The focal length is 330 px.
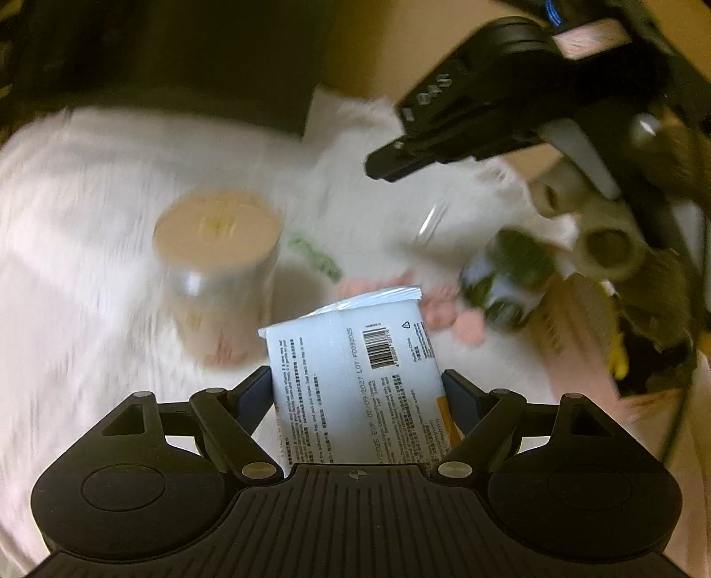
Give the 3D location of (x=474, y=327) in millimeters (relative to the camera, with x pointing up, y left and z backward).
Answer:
(-28, -102, -284)

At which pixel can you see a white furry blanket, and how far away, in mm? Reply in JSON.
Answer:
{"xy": [89, 200], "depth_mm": 235}

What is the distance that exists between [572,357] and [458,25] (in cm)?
38.2

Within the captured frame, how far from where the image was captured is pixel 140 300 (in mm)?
210

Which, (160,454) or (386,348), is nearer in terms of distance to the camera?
(160,454)

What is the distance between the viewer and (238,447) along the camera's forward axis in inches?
2.71

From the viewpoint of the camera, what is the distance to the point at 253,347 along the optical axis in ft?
0.675

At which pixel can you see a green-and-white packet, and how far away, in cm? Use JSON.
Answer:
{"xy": [511, 276], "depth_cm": 26.4}

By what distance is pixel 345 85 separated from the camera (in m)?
0.372

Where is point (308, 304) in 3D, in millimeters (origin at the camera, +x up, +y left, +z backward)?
(-8, 41, -273)

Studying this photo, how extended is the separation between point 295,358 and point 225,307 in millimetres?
62

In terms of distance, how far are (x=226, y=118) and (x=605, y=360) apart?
1.419ft

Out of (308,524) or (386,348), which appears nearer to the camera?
(308,524)

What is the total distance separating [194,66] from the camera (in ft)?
0.887

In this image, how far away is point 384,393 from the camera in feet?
0.409

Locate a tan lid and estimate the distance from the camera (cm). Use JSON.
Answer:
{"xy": [218, 231], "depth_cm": 16.3}

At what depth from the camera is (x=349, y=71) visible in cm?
35.9

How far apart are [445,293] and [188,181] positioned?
27.1cm

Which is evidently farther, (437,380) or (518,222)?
(518,222)

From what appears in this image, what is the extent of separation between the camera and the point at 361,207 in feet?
1.161
